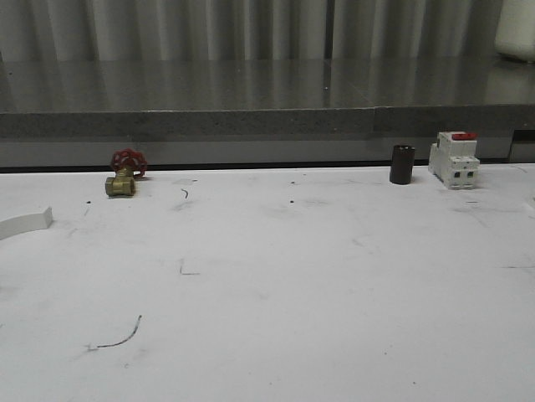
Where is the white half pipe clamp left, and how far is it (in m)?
(10, 227), 0.469 m
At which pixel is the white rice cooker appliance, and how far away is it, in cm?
(515, 35), 101.3 cm
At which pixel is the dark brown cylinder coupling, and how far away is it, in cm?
(401, 166), 57.8 cm
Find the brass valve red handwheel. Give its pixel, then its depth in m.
(129, 166), 0.602 m
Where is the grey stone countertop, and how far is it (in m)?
(41, 100), 1.282 m
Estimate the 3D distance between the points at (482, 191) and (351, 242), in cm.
24.3
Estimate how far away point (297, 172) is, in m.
0.648
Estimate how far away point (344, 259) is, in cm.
42.3
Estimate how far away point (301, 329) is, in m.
0.332
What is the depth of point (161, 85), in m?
1.298
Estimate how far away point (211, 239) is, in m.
0.465
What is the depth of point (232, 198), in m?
0.563
